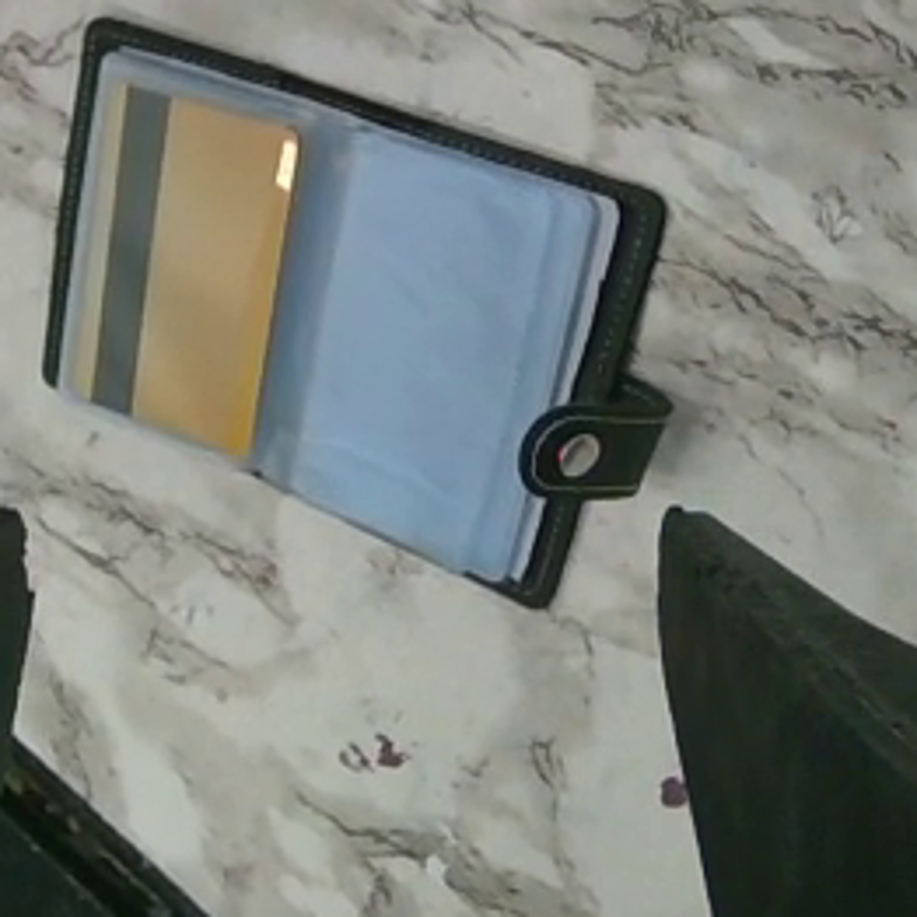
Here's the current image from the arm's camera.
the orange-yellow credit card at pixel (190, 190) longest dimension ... 8.5 centimetres
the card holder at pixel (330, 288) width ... 9.9 centimetres
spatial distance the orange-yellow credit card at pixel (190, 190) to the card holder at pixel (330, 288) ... 4.3 centimetres
